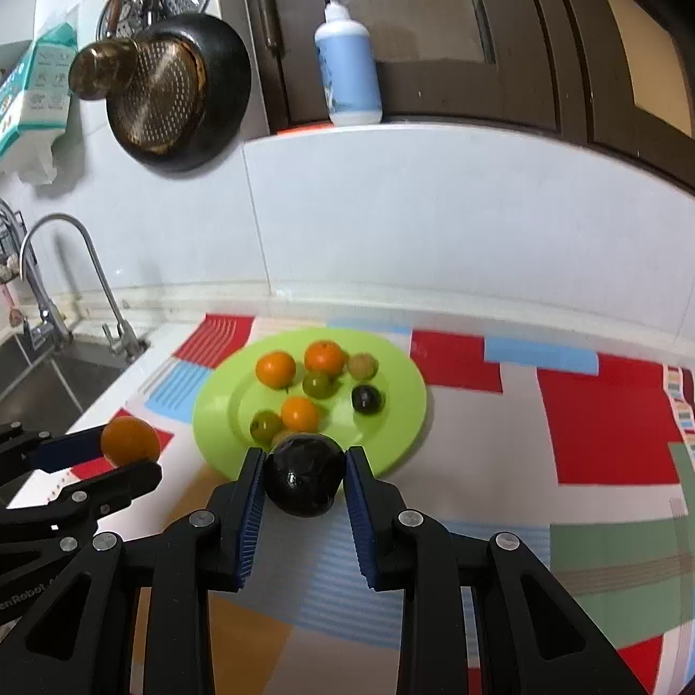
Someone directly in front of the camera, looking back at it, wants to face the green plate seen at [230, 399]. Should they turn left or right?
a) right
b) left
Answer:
a
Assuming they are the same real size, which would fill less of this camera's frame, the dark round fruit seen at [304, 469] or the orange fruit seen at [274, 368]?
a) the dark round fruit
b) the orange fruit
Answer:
b
